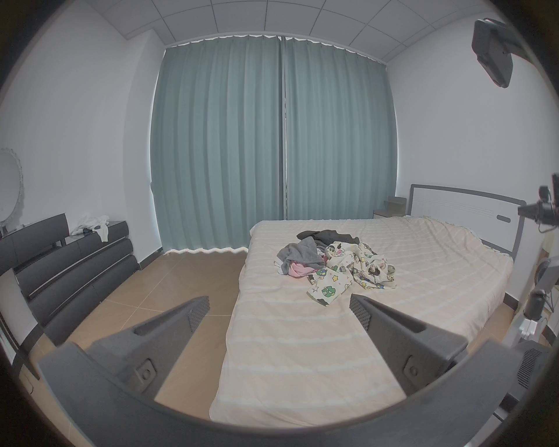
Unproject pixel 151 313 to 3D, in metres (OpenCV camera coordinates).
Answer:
(-0.883, 0.626, 0.748)

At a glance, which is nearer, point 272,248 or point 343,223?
point 272,248

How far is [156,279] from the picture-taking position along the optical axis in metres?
1.141

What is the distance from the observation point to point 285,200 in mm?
1700

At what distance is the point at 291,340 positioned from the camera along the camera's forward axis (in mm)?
312

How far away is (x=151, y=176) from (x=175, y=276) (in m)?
1.229

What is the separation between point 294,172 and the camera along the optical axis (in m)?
1.662

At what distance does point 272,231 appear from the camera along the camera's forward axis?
119.2cm

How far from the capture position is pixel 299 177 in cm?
168.3

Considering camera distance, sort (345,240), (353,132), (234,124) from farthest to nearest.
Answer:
(353,132) > (234,124) > (345,240)

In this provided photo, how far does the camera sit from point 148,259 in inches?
55.21

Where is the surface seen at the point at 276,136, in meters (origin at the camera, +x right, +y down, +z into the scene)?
(-0.025, -0.967, 1.529)

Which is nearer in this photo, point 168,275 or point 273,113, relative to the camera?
point 168,275

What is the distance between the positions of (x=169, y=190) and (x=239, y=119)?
115.5 cm

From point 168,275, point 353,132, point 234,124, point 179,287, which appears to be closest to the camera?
point 179,287

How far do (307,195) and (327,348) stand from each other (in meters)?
1.615

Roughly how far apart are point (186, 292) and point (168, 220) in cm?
105.0

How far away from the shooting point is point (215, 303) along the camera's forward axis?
952 mm

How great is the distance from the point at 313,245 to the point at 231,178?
1.322 metres

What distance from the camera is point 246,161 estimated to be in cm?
157.5

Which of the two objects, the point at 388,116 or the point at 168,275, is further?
the point at 388,116

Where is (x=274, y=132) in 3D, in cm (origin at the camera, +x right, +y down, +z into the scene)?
(-4.7, -101.3, 151.6)

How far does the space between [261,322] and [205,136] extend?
5.954ft
